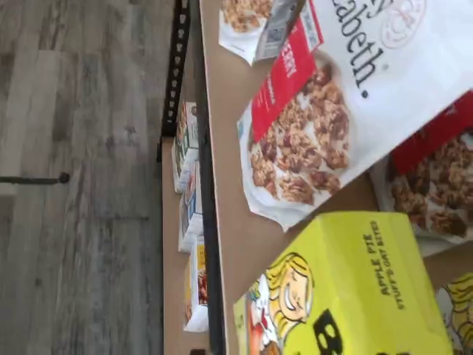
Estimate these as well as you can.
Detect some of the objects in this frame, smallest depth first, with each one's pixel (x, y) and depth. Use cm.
yellow cereal box: [349, 283]; 18.9 cm
white granola bag: [351, 80]; 26.3 cm
white granola bag: [428, 178]; 34.5 cm
white granola bag: [254, 30]; 42.9 cm
small white box: [196, 318]; 85.4 cm
small white box: [185, 149]; 96.4 cm

